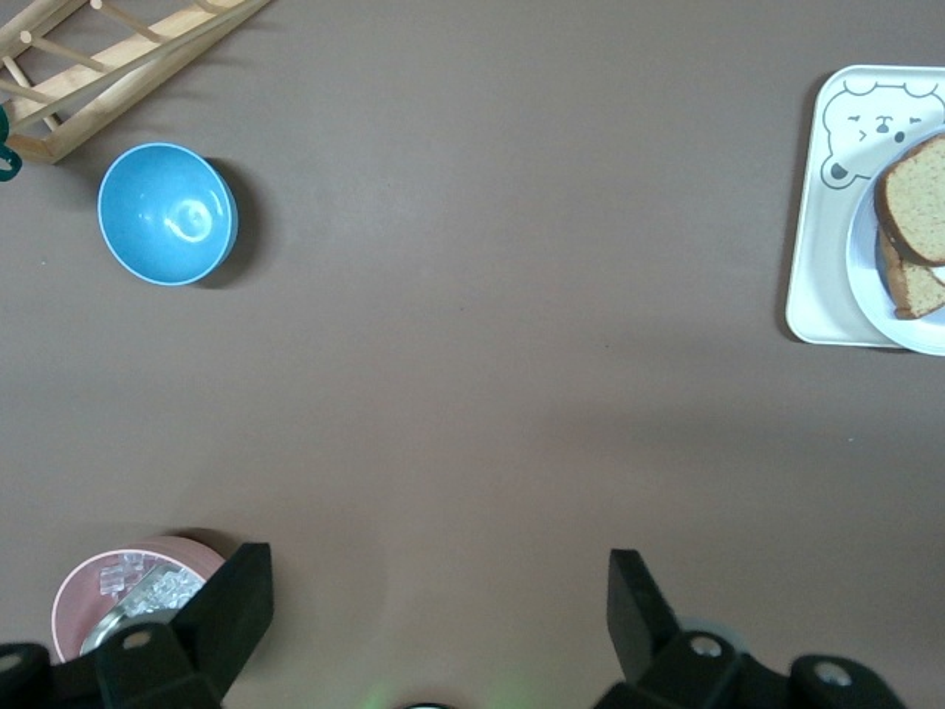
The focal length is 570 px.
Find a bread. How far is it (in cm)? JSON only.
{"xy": [910, 188], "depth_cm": 50.3}
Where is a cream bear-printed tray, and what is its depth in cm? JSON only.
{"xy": [871, 110], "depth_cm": 55.4}
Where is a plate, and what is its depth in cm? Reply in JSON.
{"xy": [920, 336], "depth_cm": 57.2}
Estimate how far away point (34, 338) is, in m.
0.638
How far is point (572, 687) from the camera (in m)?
0.677
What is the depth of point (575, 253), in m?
0.593
